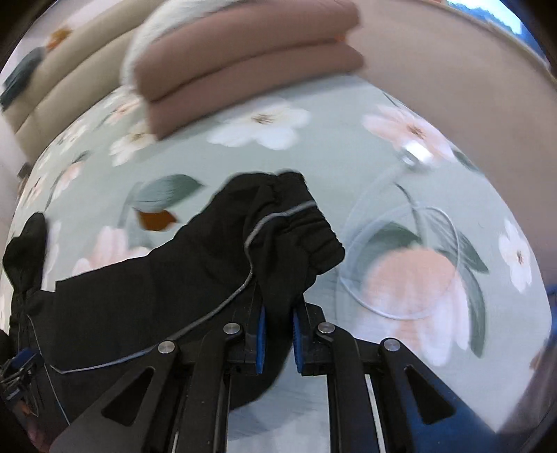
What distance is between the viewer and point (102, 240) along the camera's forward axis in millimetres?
294

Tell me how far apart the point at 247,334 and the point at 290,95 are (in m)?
0.51

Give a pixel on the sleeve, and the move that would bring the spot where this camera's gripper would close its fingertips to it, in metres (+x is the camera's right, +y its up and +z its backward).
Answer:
(195, 264), offset (-0.083, 0.003, -0.072)

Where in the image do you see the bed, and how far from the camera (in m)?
[313,156], 0.328 m

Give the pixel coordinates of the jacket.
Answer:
(52,313)

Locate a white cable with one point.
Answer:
(400, 264)

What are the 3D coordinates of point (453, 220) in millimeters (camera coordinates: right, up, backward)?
(275, 16, -253)

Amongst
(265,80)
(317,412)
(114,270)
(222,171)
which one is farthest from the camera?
(265,80)

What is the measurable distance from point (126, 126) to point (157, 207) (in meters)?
0.45

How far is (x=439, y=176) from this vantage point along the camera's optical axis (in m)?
0.29

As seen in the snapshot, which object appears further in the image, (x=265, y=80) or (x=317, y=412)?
(x=265, y=80)

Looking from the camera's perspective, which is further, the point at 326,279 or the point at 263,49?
the point at 263,49

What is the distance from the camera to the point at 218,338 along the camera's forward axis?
69 mm

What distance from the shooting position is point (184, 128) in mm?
414

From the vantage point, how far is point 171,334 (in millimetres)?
177

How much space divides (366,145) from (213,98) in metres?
0.34

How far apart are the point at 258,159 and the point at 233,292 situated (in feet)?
0.77

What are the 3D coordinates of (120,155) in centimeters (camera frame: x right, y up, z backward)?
(-40.4, 19.3, -41.4)

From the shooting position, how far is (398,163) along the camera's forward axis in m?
0.31

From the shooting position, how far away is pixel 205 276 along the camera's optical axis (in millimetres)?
192

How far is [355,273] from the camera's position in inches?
9.26
